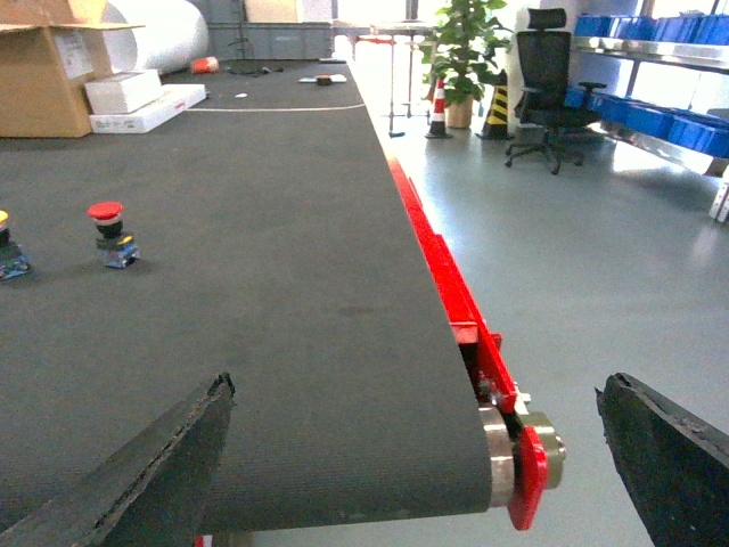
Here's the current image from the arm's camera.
Check if the spot at column 341, row 323 is closer to camera than the spot at column 300, row 262. (Y/N)
Answer: Y
How far back from the lens is the spot at column 330, row 426?
Answer: 37.6 centimeters
How far off is the black belt at column 286, row 286 from whoever took this picture?
Answer: 55.7 centimeters
Am I right that the spot at column 412, row 336 is closer to the camera than the spot at column 636, row 466, or not? (Y/N)
Answer: N
